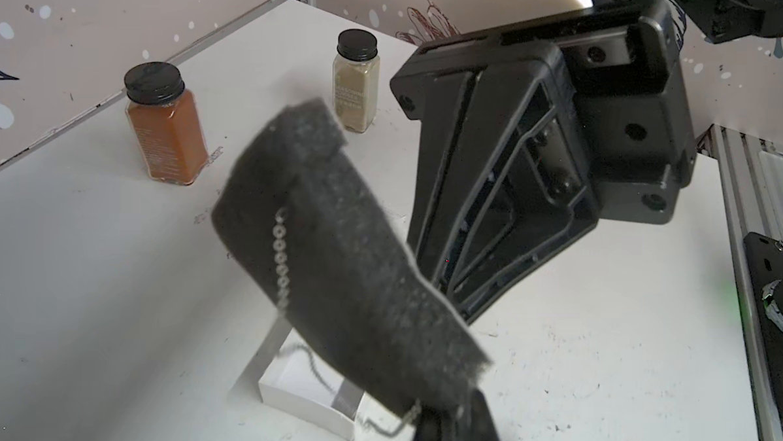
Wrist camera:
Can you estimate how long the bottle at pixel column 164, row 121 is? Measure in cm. 11.1 centimeters
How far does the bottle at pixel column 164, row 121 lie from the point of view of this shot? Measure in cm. 38.3 centimeters
